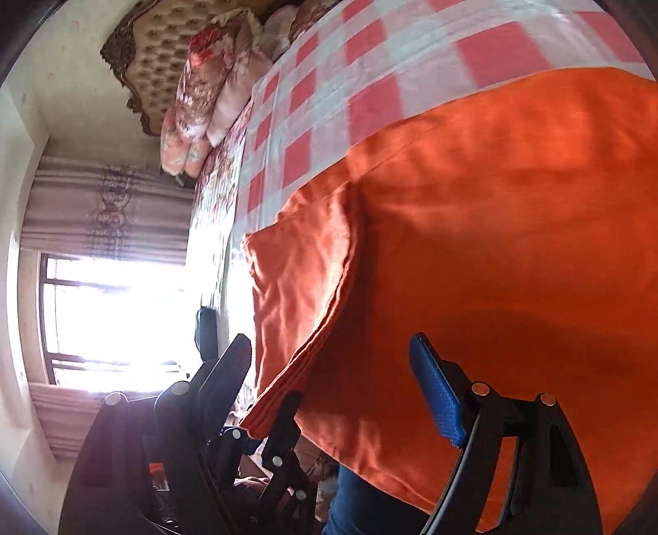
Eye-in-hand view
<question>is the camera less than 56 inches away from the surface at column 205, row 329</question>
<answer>yep</answer>
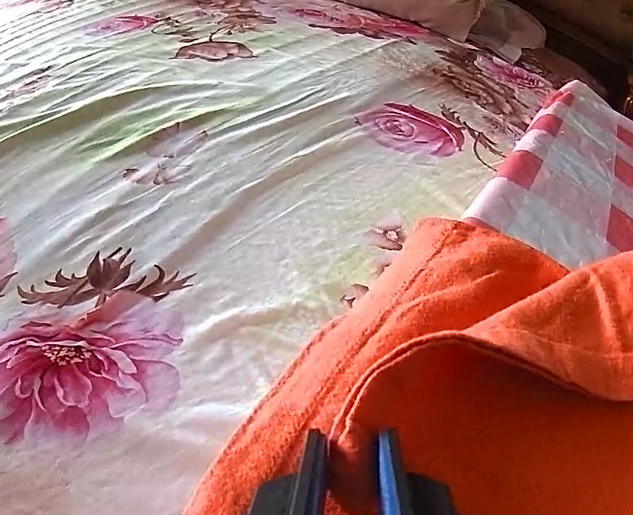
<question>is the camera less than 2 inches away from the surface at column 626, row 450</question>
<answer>nope</answer>
